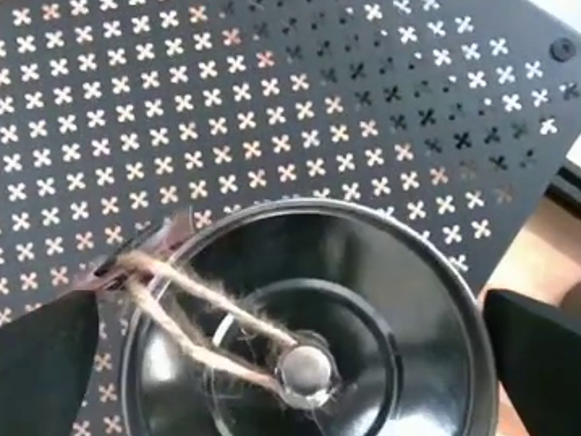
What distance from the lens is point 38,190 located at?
0.625 feet

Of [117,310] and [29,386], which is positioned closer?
[29,386]

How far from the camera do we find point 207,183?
198 millimetres

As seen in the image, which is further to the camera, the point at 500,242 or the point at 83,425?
the point at 500,242

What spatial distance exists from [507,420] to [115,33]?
0.31 meters

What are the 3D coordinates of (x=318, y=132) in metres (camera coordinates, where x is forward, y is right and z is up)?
(0.203, 0.010, 0.033)

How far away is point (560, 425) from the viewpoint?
0.09 m

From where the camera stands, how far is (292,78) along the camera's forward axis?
205 mm

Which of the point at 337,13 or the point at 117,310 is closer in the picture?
the point at 117,310

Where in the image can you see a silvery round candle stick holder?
[300, 357]

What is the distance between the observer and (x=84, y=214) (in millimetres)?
191

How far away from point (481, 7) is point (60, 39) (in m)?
0.17

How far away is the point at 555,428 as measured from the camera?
0.09 m

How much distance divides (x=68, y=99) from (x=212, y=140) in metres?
0.06

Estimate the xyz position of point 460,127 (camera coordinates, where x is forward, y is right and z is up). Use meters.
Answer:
(0.209, 0.065, 0.035)

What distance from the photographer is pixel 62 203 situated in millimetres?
191

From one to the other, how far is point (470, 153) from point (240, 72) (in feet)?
0.31

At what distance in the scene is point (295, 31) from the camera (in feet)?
0.68
